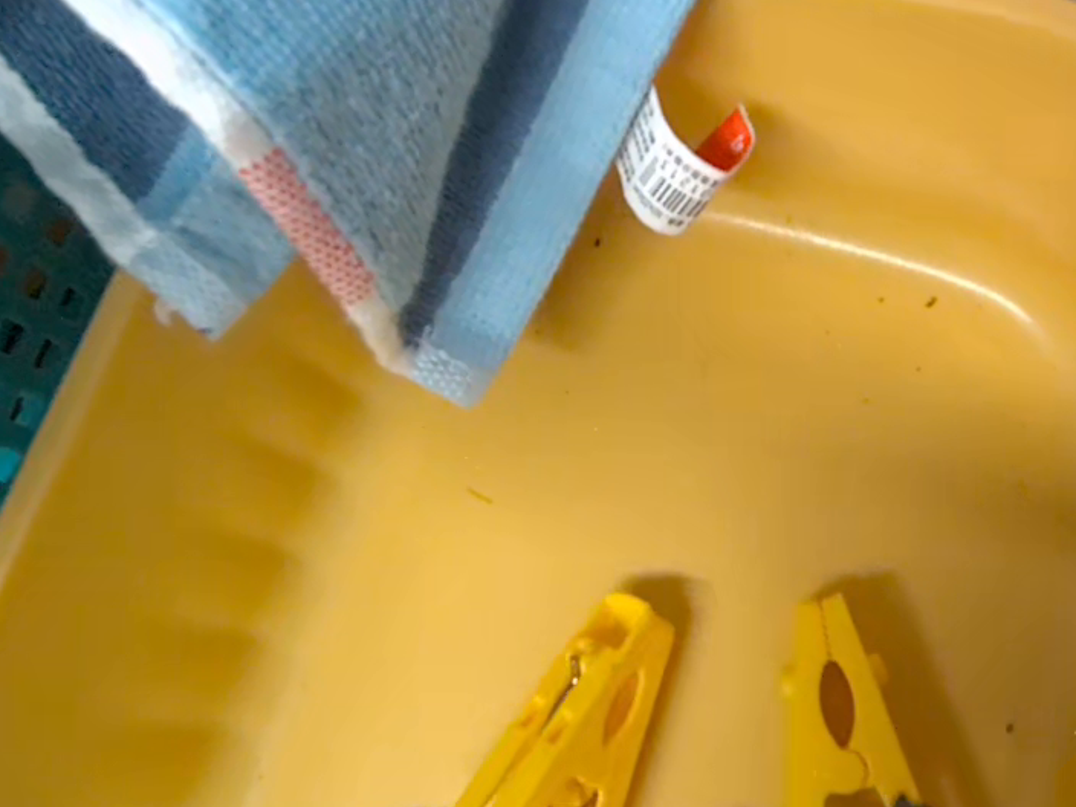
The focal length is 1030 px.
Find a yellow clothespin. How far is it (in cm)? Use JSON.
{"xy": [557, 775], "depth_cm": 15.9}
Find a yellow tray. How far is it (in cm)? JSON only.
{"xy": [974, 375], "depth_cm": 18.1}
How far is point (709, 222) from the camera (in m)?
0.200
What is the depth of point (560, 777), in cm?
15.9
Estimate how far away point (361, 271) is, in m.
0.136
